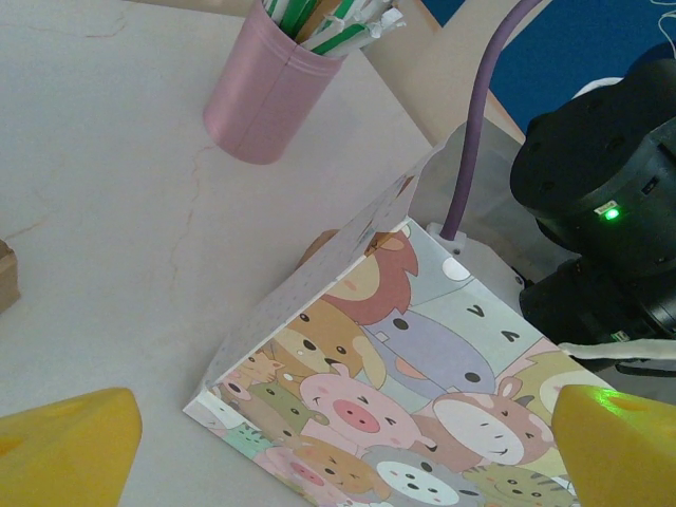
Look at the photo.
Along the viewing direction, how far away is the spot at (539, 240)? In meters, please. Looks like 0.251 metres.
Find the distance between the spot at (491, 256) and the camera. In meters, please. It's 0.254 metres away.
How far does the spot at (133, 241) lie from the point of view of this shot? In meters, please. It's about 0.360 metres away.
Which is more close to camera, the spot at (54, 325) or the spot at (534, 306)? The spot at (534, 306) is closer.
Please tell me the depth of the spot at (588, 107) as seen from the camera. In meters, please. I'd say 0.164 metres.
